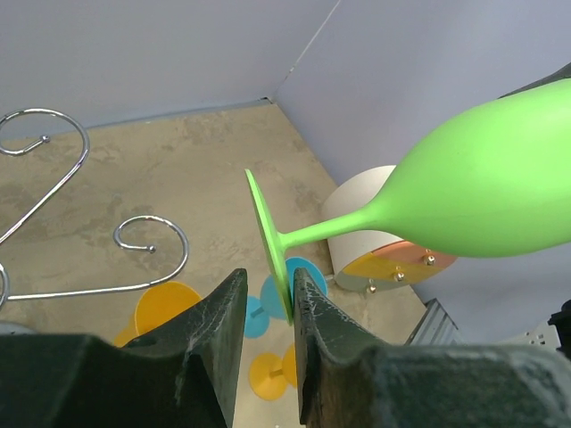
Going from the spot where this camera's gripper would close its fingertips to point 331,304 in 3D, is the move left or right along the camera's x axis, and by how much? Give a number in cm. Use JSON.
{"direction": "right", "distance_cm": 2.0}

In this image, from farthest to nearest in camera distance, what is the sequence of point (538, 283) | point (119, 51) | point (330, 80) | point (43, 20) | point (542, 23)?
point (330, 80)
point (538, 283)
point (542, 23)
point (119, 51)
point (43, 20)

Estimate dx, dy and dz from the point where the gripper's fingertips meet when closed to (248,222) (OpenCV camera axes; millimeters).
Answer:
(-78, -14, 575)

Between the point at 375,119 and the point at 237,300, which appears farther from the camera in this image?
the point at 375,119

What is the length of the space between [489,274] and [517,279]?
5.9cm

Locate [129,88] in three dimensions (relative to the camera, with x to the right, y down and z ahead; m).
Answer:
(-0.294, -0.236, 0.632)

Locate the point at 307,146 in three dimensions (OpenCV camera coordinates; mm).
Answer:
(49, -198, 980)

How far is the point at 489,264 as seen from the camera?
2.695 feet

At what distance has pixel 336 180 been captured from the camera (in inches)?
39.30

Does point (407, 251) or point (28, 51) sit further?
point (407, 251)

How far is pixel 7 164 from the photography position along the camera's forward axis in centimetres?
51.8

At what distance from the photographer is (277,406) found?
22.24 inches

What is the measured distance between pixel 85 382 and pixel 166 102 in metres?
0.781

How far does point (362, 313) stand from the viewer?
773mm

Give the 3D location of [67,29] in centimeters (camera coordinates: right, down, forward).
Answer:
(-30.6, -25.7, 47.1)

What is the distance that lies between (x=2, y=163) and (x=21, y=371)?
640 millimetres

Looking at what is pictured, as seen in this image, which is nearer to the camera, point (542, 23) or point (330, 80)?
point (542, 23)

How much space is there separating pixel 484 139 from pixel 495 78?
2.247 ft

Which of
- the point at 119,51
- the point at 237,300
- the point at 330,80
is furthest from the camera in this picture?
the point at 330,80

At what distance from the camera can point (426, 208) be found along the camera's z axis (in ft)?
0.511

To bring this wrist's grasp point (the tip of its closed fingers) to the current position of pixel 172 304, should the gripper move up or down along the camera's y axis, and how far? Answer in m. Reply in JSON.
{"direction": "down", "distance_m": 0.083}

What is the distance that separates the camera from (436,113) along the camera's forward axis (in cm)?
78.1

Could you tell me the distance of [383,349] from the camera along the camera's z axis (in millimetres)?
33

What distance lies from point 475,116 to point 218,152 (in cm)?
67.3

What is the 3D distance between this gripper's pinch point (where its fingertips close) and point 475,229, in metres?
0.092

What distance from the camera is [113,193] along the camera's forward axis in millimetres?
590

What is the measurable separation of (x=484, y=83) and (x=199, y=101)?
0.620 metres
